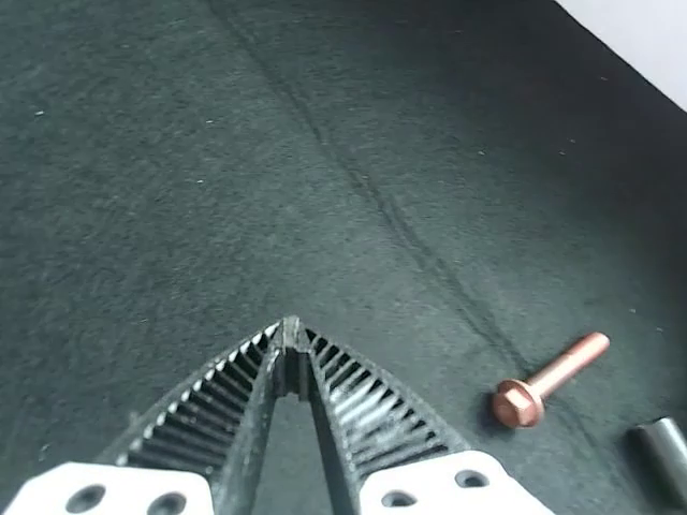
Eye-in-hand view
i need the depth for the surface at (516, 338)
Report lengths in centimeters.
21.3 centimeters.
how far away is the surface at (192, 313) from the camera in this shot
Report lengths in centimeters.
17.8 centimeters.
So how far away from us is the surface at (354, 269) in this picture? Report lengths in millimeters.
206 millimeters.
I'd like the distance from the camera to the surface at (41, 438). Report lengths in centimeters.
14.7 centimeters.
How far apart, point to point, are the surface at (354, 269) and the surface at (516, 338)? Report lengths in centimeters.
7.7 centimeters.
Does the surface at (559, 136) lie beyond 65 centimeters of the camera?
No.
